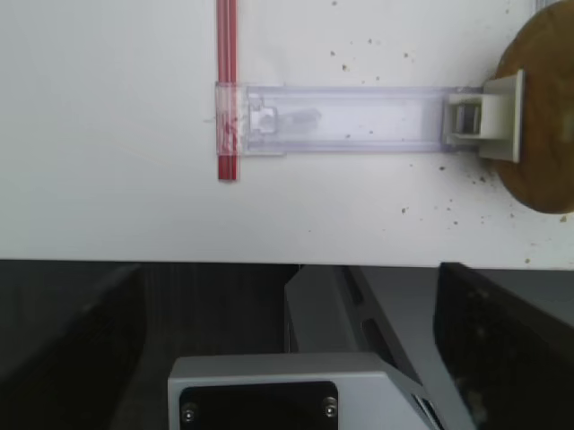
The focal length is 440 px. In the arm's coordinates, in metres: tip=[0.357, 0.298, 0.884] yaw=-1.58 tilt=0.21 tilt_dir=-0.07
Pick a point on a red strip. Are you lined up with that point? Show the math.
Red strip: pixel (230, 44)
Going straight down, the gripper lands at: (284, 208)
Offset right in the picture ≈ -0.028 m
Offset up in the picture ≈ 0.088 m
Picture right, in the arm's axes = (cos(yaw), sin(yaw)) = (cos(-1.58), sin(-1.58)) = (-0.009, -1.000)
Picture up, in the arm's axes = (-sin(yaw), cos(yaw)) = (1.000, -0.009)
Move = offset right · picture right + offset up · picture up = -0.028 · (-0.009, -1.000) + 0.088 · (1.000, -0.009) = (0.088, 0.027) m
Goal = tip + move = (0.357, 0.298) + (0.088, 0.027) = (0.445, 0.325) m
Distance to move = √(0.088² + 0.027²) = 0.092 m
Lined up (within 0.02 m)? 0.092 ≥ 0.02, so no
